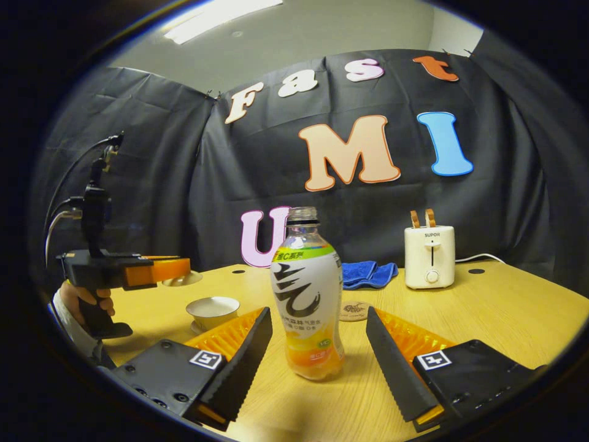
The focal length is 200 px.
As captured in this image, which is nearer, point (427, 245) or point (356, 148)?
point (427, 245)

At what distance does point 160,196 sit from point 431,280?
132.9 centimetres

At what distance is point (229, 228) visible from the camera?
39.29 inches

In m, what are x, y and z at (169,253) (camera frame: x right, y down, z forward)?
(-0.736, 0.200, 0.961)

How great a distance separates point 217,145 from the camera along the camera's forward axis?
41.02 inches

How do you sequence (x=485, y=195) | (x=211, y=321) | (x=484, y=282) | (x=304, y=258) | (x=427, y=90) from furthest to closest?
(x=427, y=90) > (x=485, y=195) > (x=484, y=282) > (x=211, y=321) > (x=304, y=258)

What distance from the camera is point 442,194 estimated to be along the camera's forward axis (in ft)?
1.862

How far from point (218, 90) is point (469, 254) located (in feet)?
6.712

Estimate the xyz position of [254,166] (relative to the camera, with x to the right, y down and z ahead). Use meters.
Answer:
(-0.203, -0.309, 0.937)

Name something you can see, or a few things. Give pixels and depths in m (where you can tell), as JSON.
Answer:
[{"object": "uncovered teacup", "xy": [214, 308], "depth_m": 0.277}, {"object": "wooden table", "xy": [513, 312]}, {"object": "water bottle", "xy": [305, 294]}, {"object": "white toaster", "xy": [429, 256], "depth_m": 0.382}]

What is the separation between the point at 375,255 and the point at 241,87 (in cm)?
147.3

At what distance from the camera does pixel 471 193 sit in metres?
0.492

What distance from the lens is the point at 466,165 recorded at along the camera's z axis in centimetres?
49.6

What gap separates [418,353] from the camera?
2.58 inches

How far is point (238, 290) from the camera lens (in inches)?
22.33

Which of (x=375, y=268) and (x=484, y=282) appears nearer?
(x=484, y=282)

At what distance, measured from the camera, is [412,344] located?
7.6cm

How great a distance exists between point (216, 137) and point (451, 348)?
1318 mm
